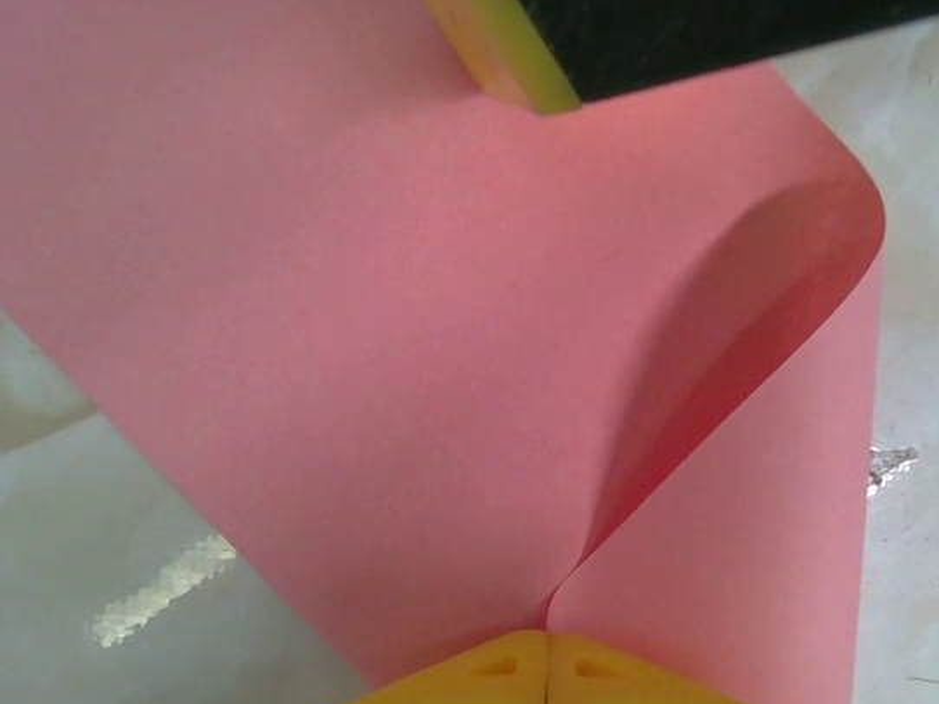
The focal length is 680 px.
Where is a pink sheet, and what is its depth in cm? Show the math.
Position in the image: (447, 344)
Edge pixels: (372, 678), (470, 84)
Size in the image = sqrt((470 - 372)^2 + (678 - 84)^2) = 602 px
True size ≈ 7.9 cm
Distance from the camera = focal length * true size / size in the image = 680 * 7.9 / 602 = 8.9 cm
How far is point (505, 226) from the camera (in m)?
0.089
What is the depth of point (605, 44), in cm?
4.5
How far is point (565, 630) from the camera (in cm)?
9.4
